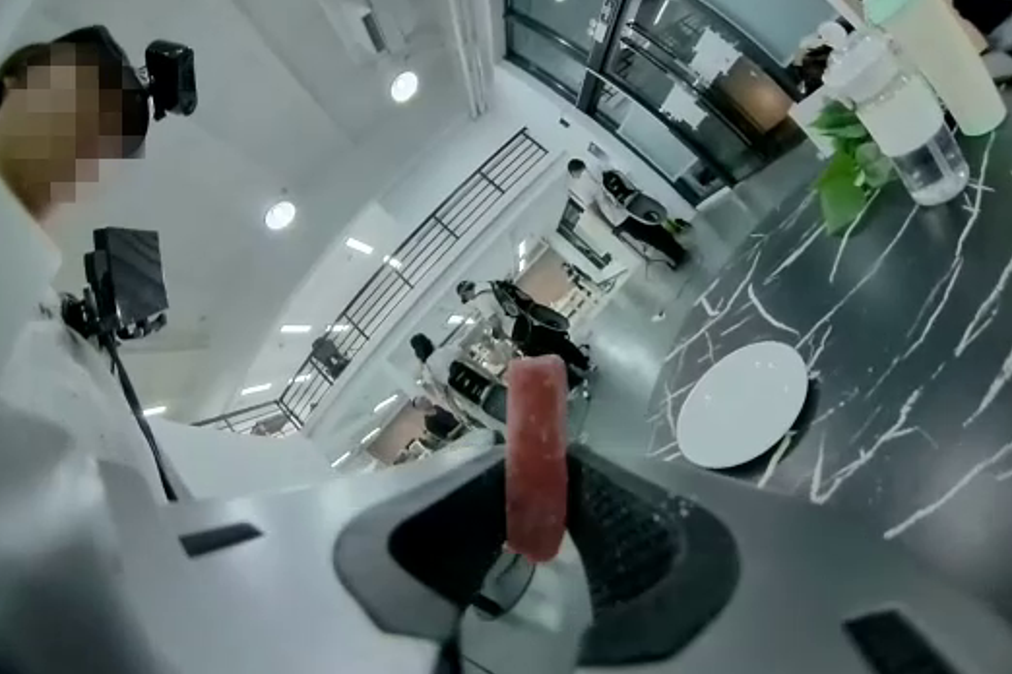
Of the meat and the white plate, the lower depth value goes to the meat.
